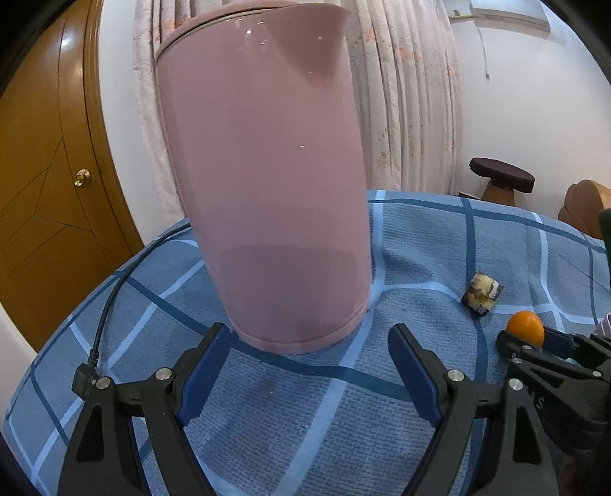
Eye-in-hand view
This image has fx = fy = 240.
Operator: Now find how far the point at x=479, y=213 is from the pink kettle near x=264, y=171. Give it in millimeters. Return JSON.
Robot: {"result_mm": 234}
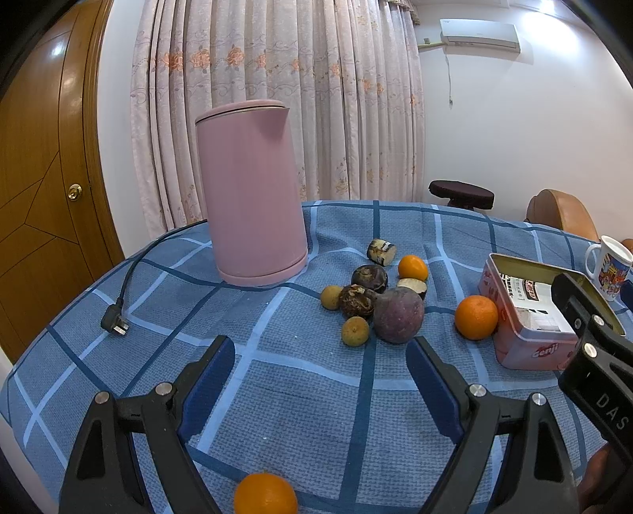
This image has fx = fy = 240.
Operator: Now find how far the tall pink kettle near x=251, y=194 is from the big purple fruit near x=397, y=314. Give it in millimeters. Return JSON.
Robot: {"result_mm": 199}
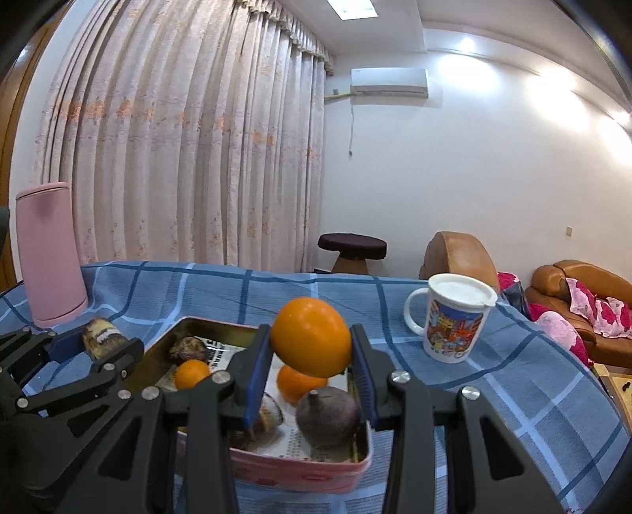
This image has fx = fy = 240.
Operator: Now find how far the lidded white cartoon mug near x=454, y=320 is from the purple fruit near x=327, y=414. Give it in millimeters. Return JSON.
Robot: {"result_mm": 190}
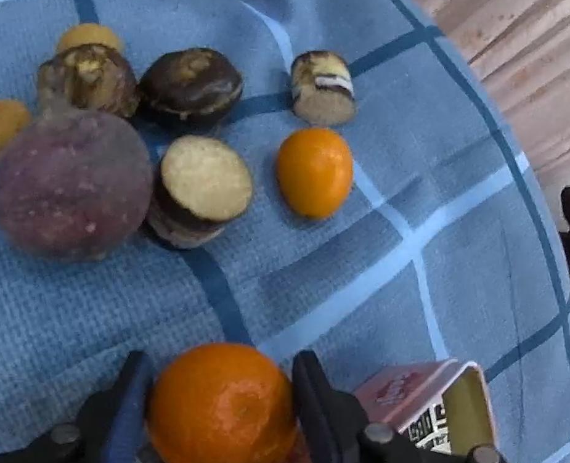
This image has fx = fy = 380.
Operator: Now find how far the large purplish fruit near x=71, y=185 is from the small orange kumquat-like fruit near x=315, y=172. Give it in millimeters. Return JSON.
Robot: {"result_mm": 102}
